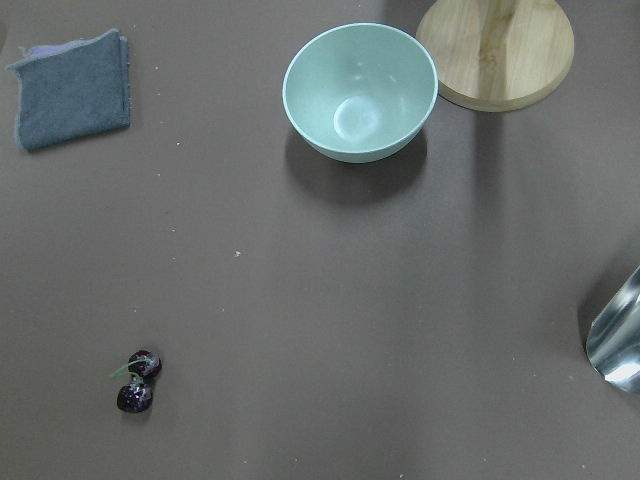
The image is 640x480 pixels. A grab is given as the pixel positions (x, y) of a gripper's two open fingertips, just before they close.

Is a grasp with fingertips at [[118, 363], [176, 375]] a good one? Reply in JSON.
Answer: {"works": true}

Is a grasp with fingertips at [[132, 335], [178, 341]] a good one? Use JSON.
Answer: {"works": false, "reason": "misses"}

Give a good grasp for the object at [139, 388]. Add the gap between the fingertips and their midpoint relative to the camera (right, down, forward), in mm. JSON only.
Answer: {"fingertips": [[121, 377], [168, 385]], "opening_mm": 44, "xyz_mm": [-151, 122, 395]}

